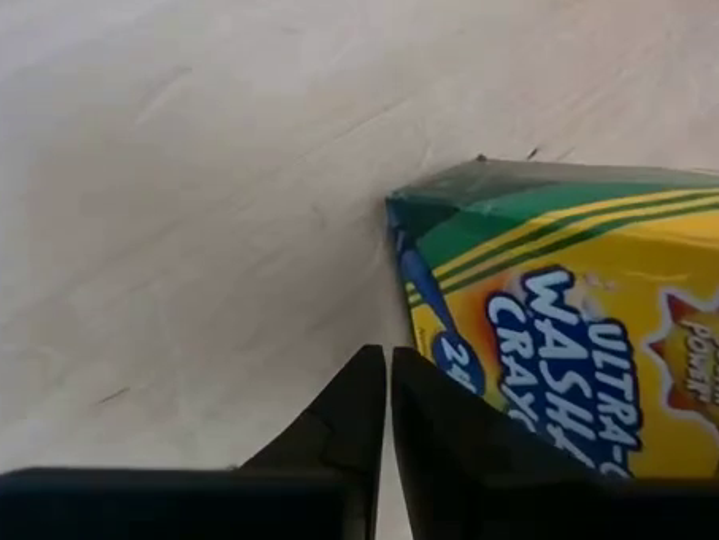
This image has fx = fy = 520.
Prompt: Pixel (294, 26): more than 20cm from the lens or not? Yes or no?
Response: No.

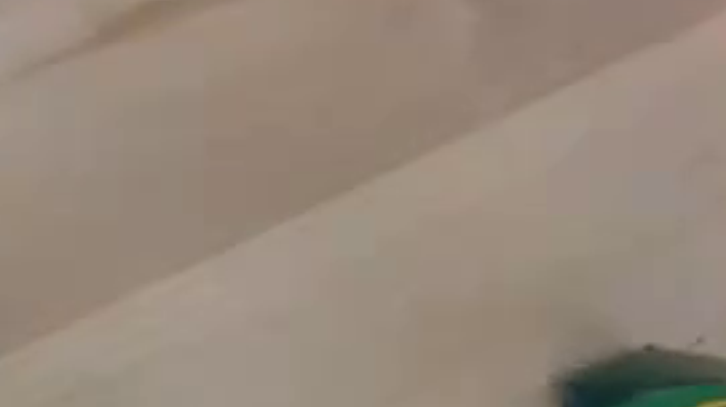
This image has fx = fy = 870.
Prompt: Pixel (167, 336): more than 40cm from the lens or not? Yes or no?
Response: No.

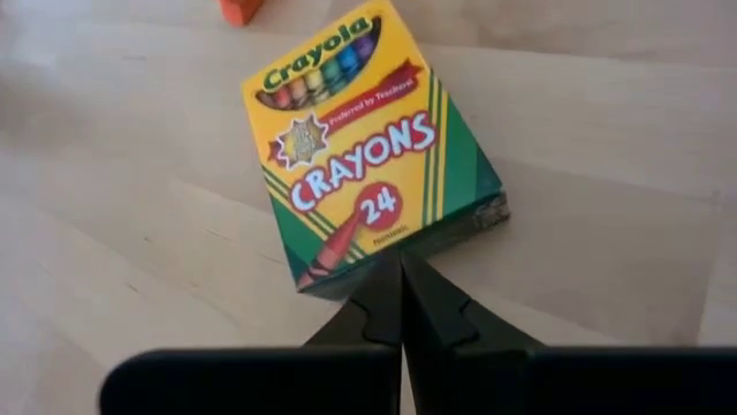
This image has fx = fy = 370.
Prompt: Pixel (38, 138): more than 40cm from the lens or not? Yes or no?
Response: No.

